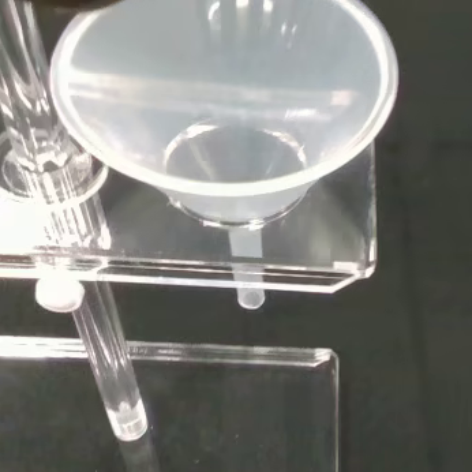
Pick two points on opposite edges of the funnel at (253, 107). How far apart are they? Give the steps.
True size ≈ 8.6 cm
Endpoints: (57, 107), (390, 107)
Size in pixels = 390 - 57 = 333 px
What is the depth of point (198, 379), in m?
0.425
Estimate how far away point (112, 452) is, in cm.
39.9
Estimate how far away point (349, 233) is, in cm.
24.7
